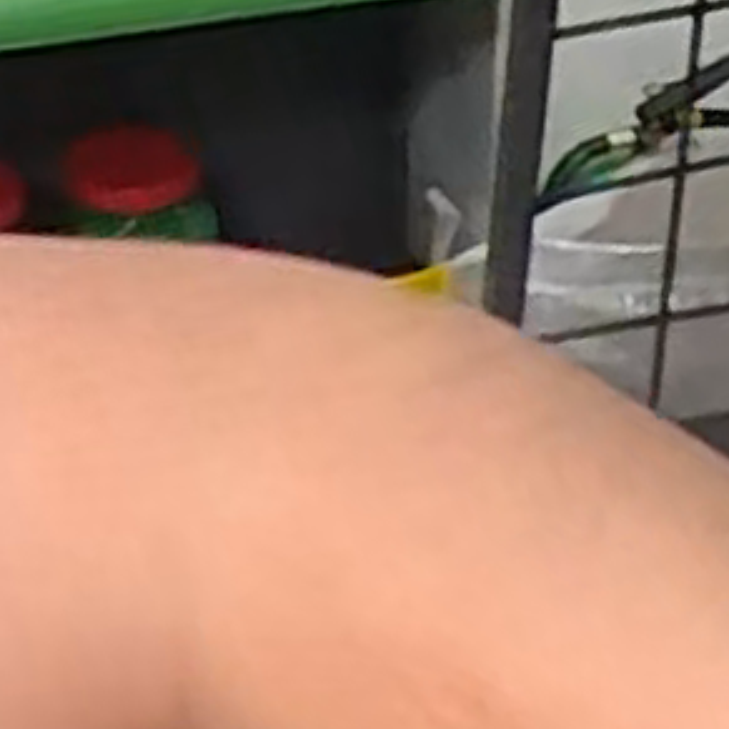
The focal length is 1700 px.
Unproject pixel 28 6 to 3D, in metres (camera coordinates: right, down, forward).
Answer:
(-0.188, -0.201, 0.938)

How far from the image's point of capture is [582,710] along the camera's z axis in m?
0.189

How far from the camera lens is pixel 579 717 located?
7.44 inches

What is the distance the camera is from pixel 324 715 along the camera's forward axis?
0.198 metres

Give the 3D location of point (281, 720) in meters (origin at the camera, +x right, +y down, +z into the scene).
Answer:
(-0.010, 0.042, 0.200)

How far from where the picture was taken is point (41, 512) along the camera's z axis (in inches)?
7.94

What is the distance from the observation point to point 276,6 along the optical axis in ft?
3.192

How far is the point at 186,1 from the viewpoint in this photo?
0.956 meters

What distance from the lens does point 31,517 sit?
201 millimetres

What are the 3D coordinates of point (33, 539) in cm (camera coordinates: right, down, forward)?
(-3.9, 2.1, 20.1)

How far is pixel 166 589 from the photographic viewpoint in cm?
20.3

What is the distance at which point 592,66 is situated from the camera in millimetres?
452
